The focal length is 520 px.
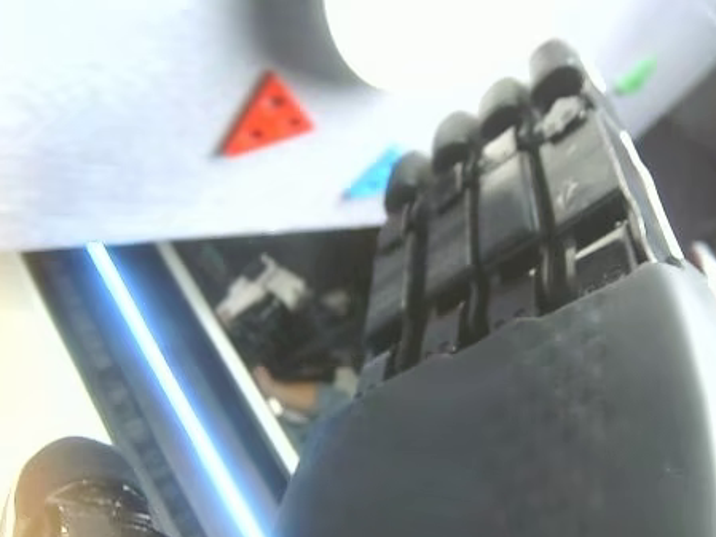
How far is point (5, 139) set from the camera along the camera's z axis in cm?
21.9

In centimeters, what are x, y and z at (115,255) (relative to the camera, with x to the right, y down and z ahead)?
(-25.7, -1.4, 61.0)

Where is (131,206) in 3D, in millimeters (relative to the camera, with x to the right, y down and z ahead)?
(-113, -32, 287)

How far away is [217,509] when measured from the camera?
0.490 metres

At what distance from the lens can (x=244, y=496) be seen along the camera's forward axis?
0.514m

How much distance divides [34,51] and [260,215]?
0.177m

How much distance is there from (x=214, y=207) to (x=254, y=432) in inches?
12.33

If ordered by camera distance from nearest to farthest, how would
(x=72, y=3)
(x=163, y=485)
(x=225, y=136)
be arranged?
1. (x=72, y=3)
2. (x=225, y=136)
3. (x=163, y=485)

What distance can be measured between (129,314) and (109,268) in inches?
2.40

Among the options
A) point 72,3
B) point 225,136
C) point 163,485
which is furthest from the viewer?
point 163,485

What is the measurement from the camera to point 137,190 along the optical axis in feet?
0.918

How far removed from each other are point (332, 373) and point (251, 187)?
3.475 ft

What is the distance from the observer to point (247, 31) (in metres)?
0.236

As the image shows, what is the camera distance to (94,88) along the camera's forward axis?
0.728 ft

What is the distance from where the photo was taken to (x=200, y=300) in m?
0.637

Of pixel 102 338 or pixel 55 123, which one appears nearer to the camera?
pixel 55 123

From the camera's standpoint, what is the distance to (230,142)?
0.904 feet

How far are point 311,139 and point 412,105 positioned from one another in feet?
0.251

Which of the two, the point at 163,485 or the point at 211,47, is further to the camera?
the point at 163,485

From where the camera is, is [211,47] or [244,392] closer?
[211,47]

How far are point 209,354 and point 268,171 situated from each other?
0.324 m

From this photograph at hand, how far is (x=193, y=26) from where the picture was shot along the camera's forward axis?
0.727ft

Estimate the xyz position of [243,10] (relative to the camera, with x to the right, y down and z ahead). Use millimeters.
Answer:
(-47, -108, 227)
